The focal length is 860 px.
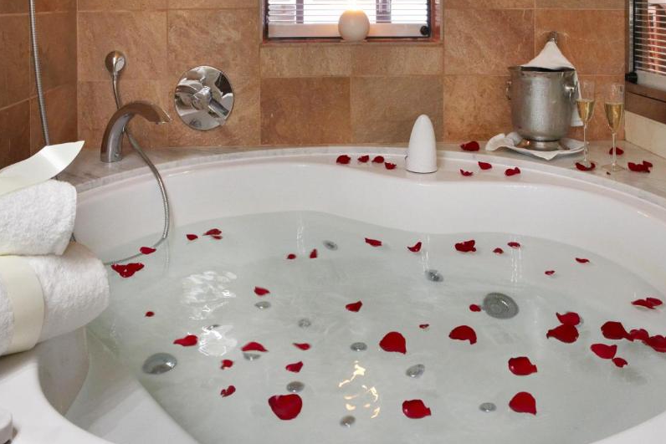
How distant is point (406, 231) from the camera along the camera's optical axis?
8.10ft

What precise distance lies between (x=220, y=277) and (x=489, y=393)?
2.76ft

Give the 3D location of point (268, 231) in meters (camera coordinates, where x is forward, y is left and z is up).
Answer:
(2.44, 0.18, -0.03)

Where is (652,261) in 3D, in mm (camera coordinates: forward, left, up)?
(1982, -749, -92)

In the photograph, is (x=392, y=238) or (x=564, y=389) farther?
(x=392, y=238)

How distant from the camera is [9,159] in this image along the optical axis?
2307 mm

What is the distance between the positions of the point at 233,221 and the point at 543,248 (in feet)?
2.97

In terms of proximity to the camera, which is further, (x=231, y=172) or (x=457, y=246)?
(x=231, y=172)

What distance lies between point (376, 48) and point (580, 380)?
1790 mm

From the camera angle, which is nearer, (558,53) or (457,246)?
(457,246)

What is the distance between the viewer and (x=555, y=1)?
3017mm

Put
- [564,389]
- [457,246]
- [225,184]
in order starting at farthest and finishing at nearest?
[225,184]
[457,246]
[564,389]

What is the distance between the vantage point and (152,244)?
238 centimetres

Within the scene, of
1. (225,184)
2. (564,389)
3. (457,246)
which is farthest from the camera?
(225,184)

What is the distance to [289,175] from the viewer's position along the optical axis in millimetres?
2675

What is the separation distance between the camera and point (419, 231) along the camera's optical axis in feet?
8.08

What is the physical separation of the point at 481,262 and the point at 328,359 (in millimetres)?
672

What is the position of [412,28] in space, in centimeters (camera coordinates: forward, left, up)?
(321, -30, 72)

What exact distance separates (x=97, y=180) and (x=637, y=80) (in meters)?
1.87

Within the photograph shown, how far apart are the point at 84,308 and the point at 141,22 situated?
6.37 ft

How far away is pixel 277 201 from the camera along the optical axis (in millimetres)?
2664

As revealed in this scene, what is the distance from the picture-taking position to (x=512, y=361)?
1.54m

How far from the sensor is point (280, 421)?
1380mm
